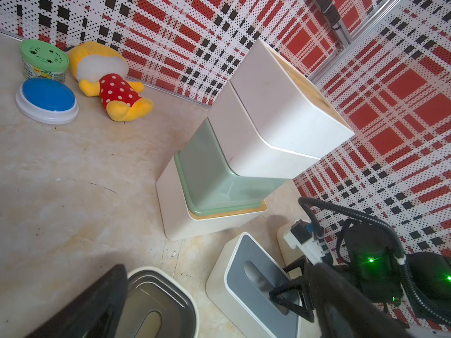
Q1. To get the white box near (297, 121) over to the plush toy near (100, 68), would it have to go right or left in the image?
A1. Left.

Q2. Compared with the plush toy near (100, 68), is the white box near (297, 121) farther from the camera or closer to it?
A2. Closer.

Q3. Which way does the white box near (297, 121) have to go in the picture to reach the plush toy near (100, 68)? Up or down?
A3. Up.

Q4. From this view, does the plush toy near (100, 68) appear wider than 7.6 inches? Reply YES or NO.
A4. NO.

